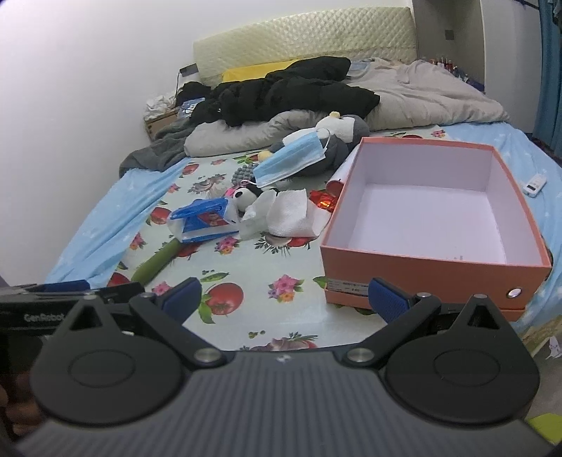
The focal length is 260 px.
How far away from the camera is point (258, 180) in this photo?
0.607 m

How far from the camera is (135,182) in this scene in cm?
93.6

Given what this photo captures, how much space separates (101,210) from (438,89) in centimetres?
147.6

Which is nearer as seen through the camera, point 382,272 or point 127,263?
point 382,272

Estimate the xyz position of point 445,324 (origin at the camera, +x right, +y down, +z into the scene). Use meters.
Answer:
(0.063, 0.041, 0.082)

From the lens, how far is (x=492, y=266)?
0.222 meters

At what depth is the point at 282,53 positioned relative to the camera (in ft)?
5.835

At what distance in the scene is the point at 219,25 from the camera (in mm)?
1684

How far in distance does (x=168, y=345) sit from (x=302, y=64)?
1227 mm

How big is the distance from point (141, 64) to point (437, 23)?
8.114 feet

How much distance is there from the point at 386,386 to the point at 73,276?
78.5cm

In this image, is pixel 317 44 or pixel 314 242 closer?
pixel 314 242

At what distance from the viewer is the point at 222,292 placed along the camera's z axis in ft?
1.439

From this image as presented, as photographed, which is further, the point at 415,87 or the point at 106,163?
the point at 106,163

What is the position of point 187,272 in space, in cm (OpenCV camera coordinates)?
(-19.6, 10.9, 49.4)

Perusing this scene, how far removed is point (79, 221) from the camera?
123.8cm

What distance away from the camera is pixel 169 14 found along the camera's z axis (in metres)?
1.581
